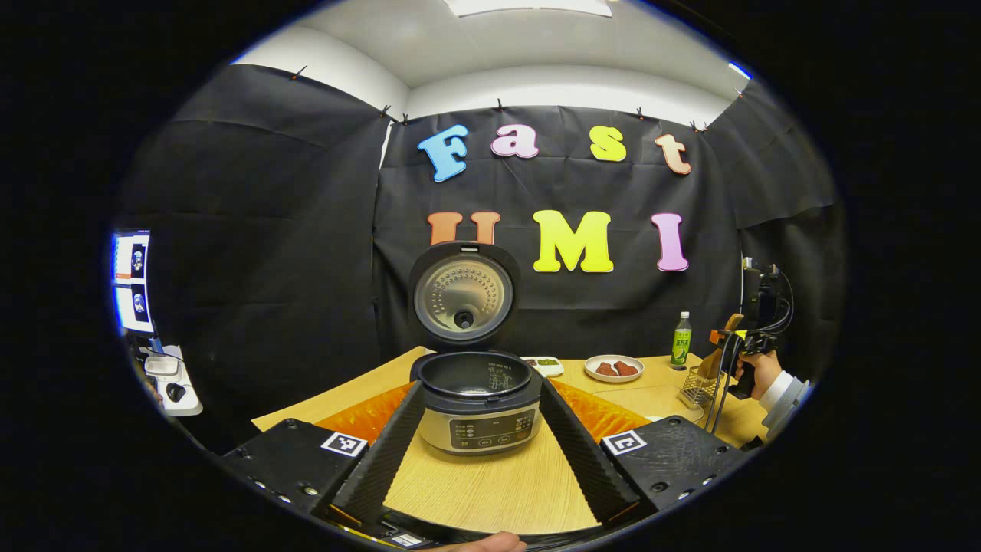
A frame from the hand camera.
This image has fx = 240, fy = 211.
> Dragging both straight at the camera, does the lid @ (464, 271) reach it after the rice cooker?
yes
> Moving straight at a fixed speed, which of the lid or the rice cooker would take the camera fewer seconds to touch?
the rice cooker
